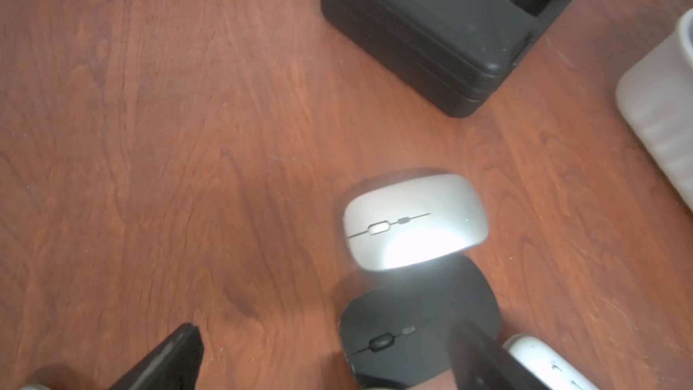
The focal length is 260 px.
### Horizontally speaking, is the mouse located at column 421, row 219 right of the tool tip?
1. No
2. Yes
2. Yes

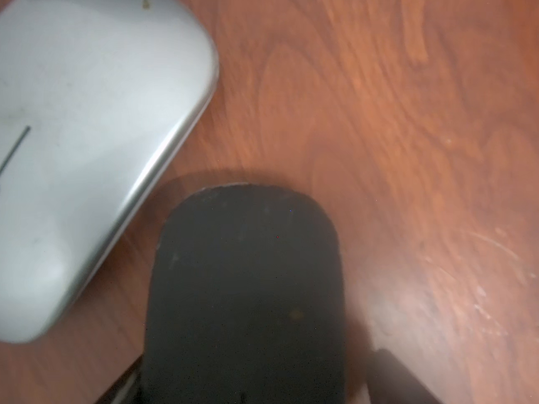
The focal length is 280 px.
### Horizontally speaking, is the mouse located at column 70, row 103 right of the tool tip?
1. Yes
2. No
2. No

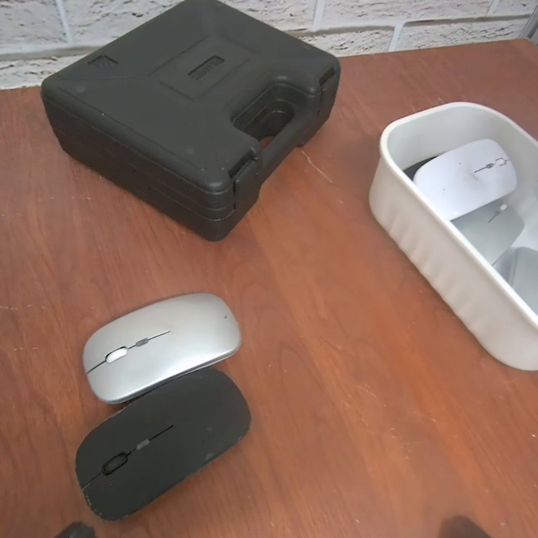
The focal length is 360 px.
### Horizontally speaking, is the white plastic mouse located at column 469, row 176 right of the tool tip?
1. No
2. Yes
2. Yes

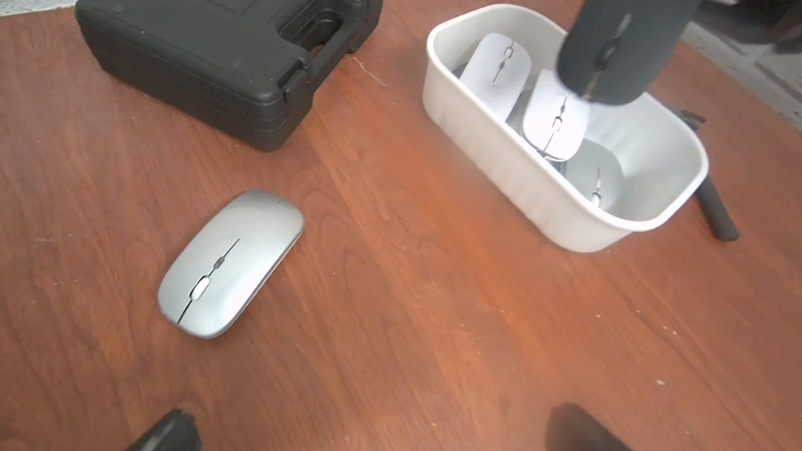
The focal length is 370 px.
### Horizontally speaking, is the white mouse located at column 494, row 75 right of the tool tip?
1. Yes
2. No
1. Yes

